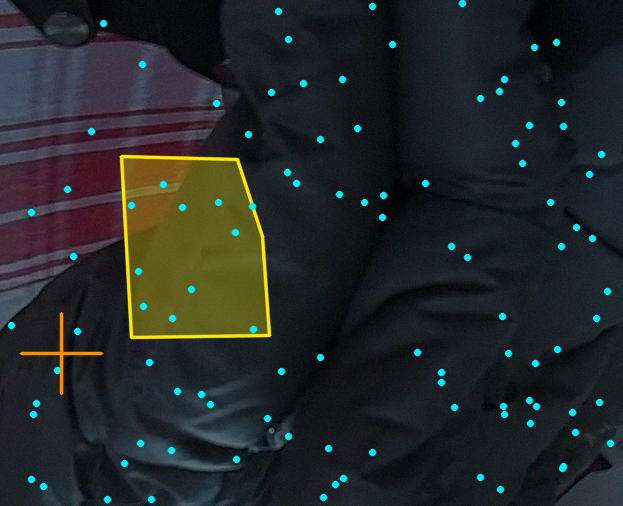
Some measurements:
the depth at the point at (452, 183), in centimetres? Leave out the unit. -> 8.6
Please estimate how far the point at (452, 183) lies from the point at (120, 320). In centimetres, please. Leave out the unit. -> 6.2
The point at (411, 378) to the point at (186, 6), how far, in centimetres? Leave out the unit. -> 6.4
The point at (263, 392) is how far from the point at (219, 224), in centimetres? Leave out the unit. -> 2.8
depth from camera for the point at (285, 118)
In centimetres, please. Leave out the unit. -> 7.8
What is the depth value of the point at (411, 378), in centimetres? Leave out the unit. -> 8.3
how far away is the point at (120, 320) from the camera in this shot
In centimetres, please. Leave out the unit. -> 9.9
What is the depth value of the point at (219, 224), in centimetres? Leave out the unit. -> 8.3
